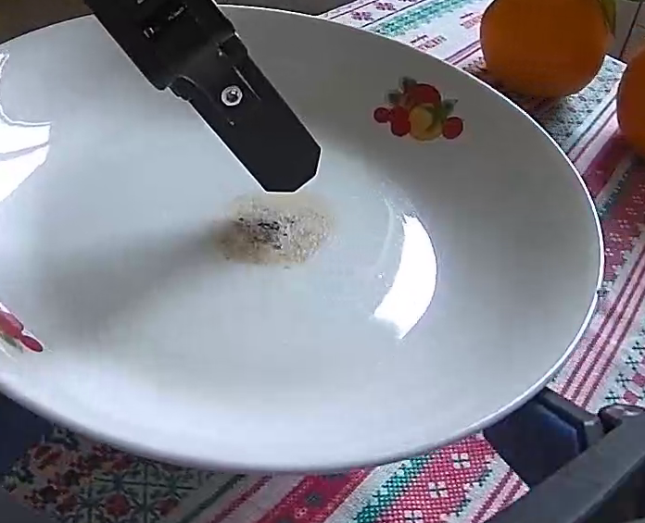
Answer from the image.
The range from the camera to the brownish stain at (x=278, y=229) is 17.4cm.
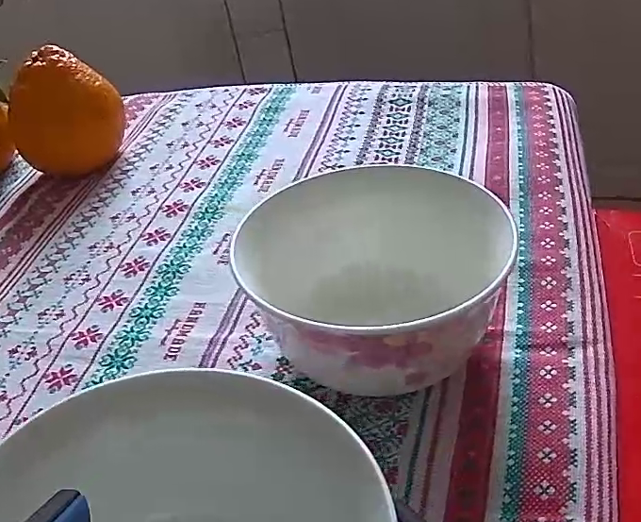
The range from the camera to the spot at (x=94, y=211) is 42.7cm.
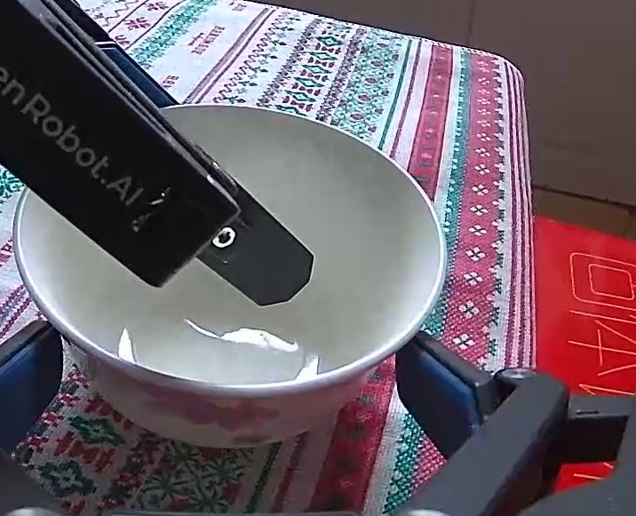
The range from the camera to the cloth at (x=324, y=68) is 36.2cm.
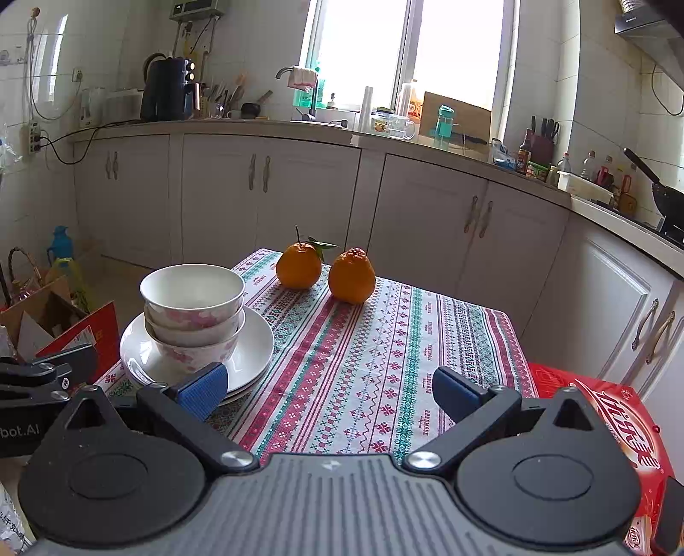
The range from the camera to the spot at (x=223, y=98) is 138.4cm.
